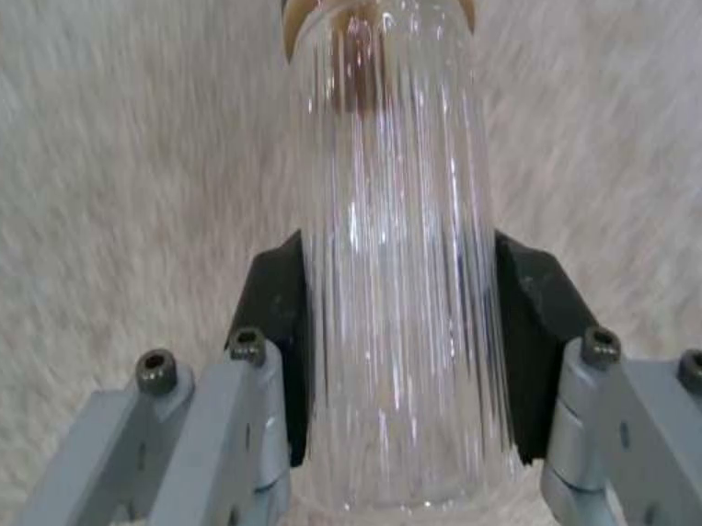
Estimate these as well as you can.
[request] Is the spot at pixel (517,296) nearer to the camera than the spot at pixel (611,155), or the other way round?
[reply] Between the spot at pixel (517,296) and the spot at pixel (611,155), the nearer to the camera turns out to be the spot at pixel (517,296).
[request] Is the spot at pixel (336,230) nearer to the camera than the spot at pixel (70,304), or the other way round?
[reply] Between the spot at pixel (336,230) and the spot at pixel (70,304), the nearer to the camera turns out to be the spot at pixel (336,230).
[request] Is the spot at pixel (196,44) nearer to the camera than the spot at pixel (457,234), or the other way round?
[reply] Between the spot at pixel (196,44) and the spot at pixel (457,234), the nearer to the camera turns out to be the spot at pixel (457,234).
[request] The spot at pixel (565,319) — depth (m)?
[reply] The photo places the spot at pixel (565,319) at a depth of 0.097 m.
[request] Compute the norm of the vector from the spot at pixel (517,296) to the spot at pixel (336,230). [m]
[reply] As the crow flies, the spot at pixel (517,296) to the spot at pixel (336,230) is 0.045 m.
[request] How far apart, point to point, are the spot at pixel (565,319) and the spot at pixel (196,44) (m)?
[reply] Between the spot at pixel (565,319) and the spot at pixel (196,44), the distance is 0.151 m.
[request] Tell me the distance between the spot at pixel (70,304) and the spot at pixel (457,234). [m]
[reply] A string stretched from the spot at pixel (70,304) to the spot at pixel (457,234) would measure 0.127 m.
